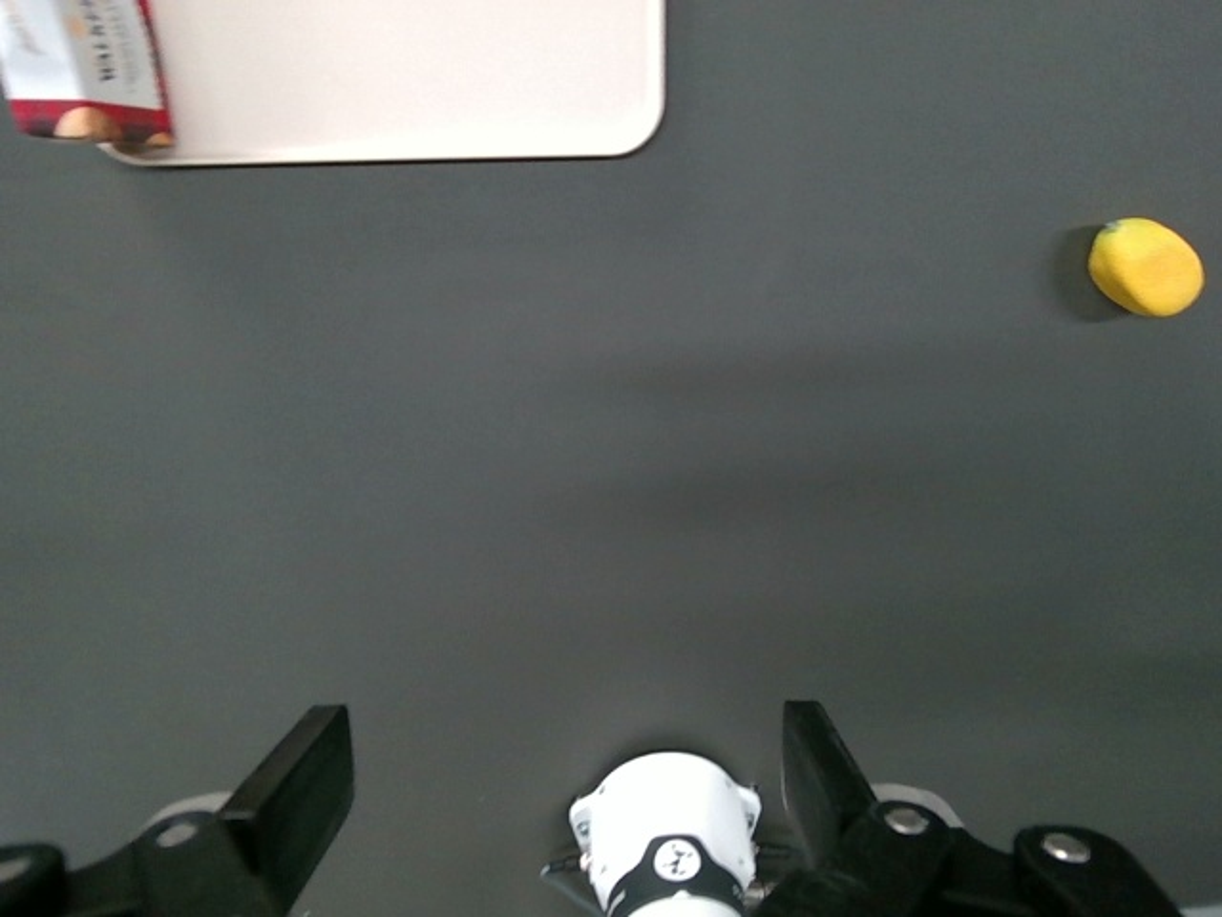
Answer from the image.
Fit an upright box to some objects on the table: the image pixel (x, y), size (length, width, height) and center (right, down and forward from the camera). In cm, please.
yellow lemon: [1146, 268]; [6.4, 6.1, 3.6]; [38.2, -13.9, 53.0] cm

